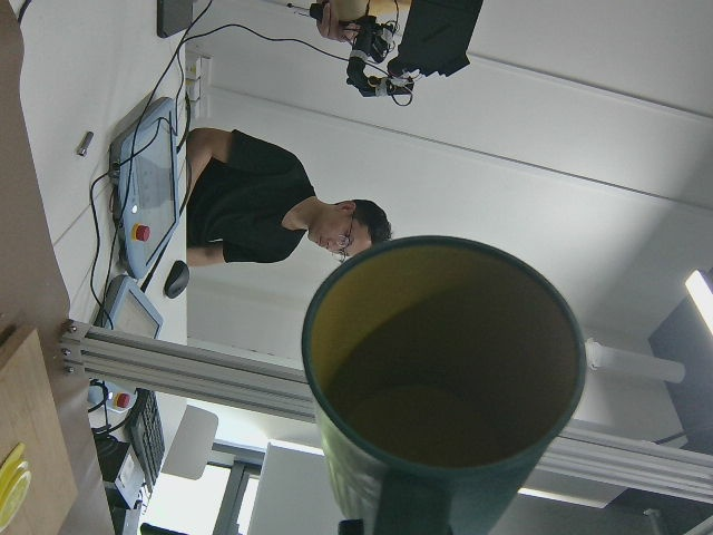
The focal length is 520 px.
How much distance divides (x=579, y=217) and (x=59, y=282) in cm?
263.1

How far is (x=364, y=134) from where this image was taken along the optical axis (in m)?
2.517

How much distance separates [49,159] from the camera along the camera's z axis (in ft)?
2.185

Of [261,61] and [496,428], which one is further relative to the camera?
[261,61]

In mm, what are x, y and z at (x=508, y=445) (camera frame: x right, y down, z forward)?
(53, 61, 180)

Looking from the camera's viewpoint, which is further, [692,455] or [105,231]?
[105,231]

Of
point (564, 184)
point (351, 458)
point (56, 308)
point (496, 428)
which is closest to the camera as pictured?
point (351, 458)

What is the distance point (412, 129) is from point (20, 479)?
7.384 feet

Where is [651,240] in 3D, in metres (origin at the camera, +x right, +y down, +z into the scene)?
(1.567, -0.162, 2.758)

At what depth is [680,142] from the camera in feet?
7.942

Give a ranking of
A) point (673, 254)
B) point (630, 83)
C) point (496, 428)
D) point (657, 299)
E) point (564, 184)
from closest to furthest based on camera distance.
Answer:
1. point (496, 428)
2. point (630, 83)
3. point (564, 184)
4. point (673, 254)
5. point (657, 299)

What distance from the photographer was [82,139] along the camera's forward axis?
0.742m

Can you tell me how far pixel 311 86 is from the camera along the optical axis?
2.396 m

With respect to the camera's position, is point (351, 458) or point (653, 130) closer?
point (351, 458)

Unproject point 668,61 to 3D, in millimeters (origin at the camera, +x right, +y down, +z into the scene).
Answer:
(1335, -894, 2207)

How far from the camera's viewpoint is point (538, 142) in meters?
2.472

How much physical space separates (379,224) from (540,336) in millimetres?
1606

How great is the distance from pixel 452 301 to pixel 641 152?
2708 mm

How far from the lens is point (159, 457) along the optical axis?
1.538m

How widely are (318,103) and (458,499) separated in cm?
247.6

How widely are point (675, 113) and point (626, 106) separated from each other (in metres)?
0.224

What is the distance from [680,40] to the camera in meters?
2.152

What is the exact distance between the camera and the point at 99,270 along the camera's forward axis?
88.9cm
